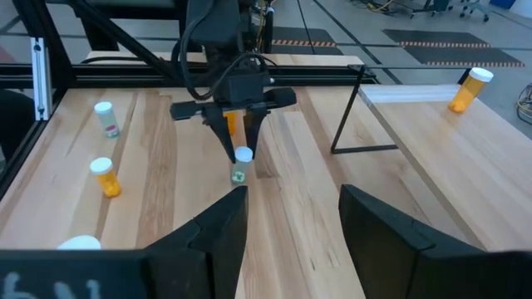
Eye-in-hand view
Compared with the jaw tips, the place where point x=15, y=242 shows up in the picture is lower.
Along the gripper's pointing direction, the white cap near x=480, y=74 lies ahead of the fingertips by 27.9 centimetres.
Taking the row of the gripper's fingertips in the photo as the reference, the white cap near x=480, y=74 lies above it.
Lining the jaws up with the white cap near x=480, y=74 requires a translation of 27.3 centimetres to the right and 2.6 centimetres up.
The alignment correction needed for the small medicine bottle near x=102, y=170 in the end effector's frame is 23.4 centimetres to the left and 9.4 centimetres down.
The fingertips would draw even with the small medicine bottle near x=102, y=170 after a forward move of 22.9 centimetres.
